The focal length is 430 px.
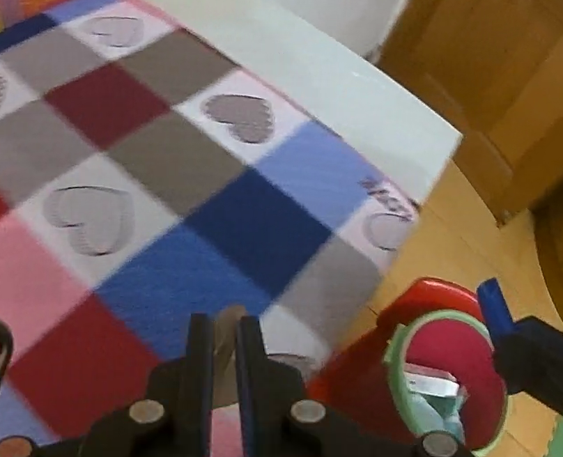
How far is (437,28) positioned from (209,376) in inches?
67.65

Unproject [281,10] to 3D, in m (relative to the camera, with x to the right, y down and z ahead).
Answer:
(0.006, -0.252, 0.450)

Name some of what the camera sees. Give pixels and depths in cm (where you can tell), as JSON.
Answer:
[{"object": "white table", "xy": [306, 56], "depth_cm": 40.9}, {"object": "thin tan scrap", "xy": [227, 334]}, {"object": "checked blanket", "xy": [97, 188], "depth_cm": 25.8}]

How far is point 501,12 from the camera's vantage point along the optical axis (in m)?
1.223

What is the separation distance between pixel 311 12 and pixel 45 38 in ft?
2.450

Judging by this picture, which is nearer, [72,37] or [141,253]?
[141,253]

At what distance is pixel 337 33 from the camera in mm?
1167

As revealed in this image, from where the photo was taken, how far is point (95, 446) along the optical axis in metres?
0.065

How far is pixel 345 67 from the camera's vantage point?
42.1 centimetres

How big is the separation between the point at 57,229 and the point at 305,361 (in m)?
0.171

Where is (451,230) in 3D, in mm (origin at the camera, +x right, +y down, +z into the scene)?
(615, 9, 1457)

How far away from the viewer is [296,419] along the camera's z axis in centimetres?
7.8

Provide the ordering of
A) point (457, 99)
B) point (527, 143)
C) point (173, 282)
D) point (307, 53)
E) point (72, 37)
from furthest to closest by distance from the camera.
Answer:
point (457, 99) → point (527, 143) → point (307, 53) → point (72, 37) → point (173, 282)

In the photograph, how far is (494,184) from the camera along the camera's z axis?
60.44 inches

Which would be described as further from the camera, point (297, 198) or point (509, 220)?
point (509, 220)

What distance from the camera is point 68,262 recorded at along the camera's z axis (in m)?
0.229

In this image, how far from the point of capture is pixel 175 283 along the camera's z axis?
244mm

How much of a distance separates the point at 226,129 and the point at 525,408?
141.0 centimetres
